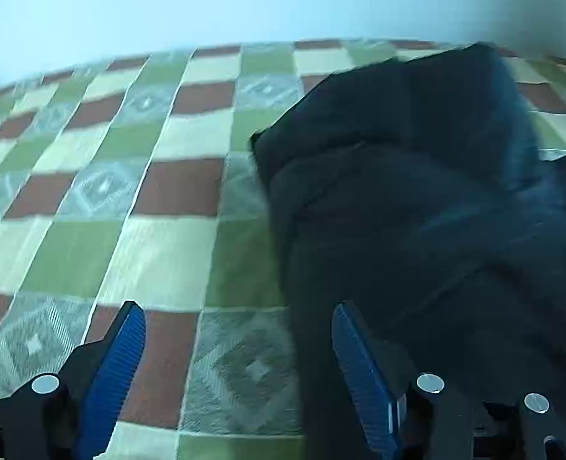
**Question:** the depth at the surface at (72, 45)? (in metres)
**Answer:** 0.775 metres.

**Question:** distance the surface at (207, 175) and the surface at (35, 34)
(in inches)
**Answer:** 30.4 inches.

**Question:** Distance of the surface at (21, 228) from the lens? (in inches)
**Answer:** 15.6 inches.

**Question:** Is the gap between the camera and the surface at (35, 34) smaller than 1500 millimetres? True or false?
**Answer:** True.

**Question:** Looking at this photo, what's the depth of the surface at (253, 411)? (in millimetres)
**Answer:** 254 millimetres.

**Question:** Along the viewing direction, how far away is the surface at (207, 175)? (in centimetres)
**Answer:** 44.7 centimetres.

